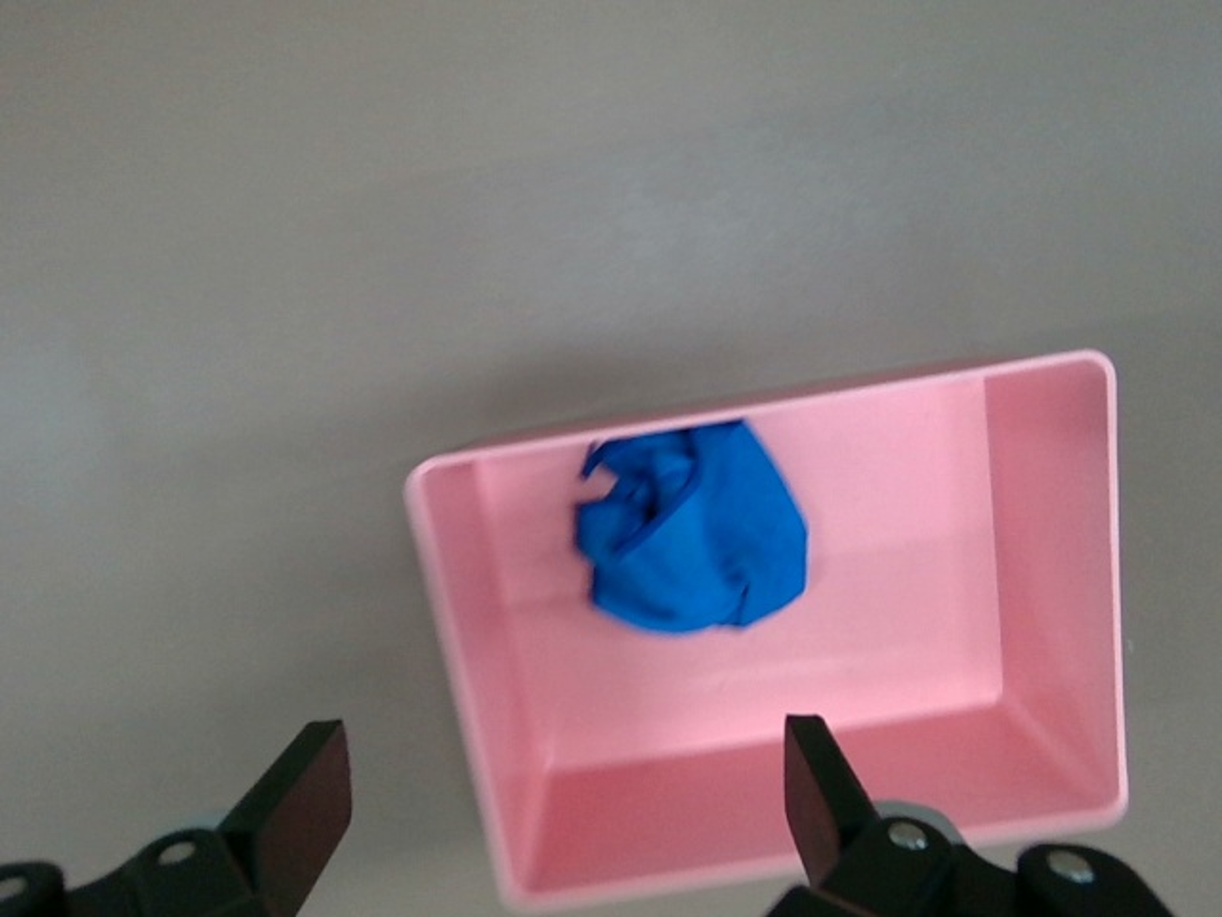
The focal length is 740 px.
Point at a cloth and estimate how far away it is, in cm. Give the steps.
Location: (694, 543)
Endpoints: (579, 548), (799, 515)
Size in the image = √((799 - 579)² + (548 - 515)²) = 222 px
Physical size ≈ 12.8 cm
Depth = focal length × physical size / size in the image = 740 × 12.8 / 222 = 42.7 cm
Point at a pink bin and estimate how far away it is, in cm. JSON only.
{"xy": [951, 631], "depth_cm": 46.0}
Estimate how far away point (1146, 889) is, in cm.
9.2
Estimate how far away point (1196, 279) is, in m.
0.418
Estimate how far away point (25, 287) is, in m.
0.416
